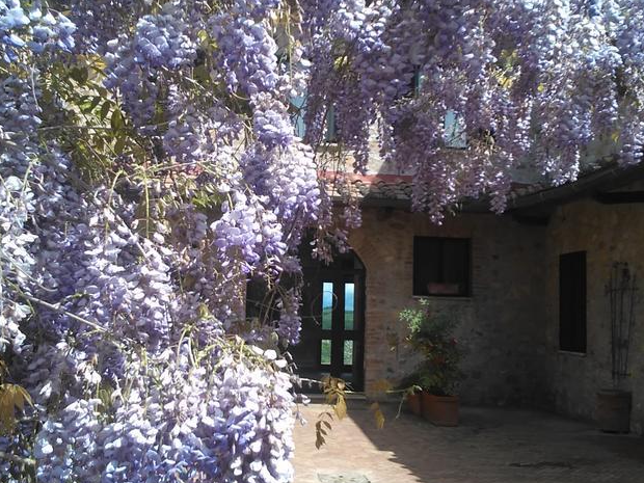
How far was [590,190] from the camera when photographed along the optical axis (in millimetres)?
10232

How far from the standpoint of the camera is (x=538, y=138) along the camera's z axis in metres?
4.67

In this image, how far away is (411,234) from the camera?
12901 mm

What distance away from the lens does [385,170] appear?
42.2 ft

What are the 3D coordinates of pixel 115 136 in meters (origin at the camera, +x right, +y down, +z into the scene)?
(-0.61, -0.31, 2.25)

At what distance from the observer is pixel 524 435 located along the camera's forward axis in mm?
10376

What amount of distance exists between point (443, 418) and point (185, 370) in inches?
385

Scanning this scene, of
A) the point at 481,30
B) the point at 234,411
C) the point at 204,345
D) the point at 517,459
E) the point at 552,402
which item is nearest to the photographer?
the point at 234,411

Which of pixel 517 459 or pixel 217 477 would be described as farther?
pixel 517 459

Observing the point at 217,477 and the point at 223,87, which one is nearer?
the point at 217,477

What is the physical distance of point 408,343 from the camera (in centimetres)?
1174

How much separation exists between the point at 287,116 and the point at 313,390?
1069cm

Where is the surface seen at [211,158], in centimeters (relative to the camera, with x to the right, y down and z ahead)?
(-30, -23, 211)

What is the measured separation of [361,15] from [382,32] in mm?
160

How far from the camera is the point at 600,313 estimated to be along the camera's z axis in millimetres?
11365

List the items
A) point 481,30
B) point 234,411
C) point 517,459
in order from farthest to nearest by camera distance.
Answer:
point 517,459
point 481,30
point 234,411

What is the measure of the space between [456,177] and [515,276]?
30.8ft

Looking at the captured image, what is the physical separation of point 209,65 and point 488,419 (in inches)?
411

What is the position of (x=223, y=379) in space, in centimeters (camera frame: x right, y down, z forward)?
(-21, 30, 167)

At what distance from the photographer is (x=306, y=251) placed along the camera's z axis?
38.7 feet

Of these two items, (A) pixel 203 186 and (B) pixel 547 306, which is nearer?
(A) pixel 203 186

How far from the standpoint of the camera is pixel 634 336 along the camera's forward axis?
10.5 meters

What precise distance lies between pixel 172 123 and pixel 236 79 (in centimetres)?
21
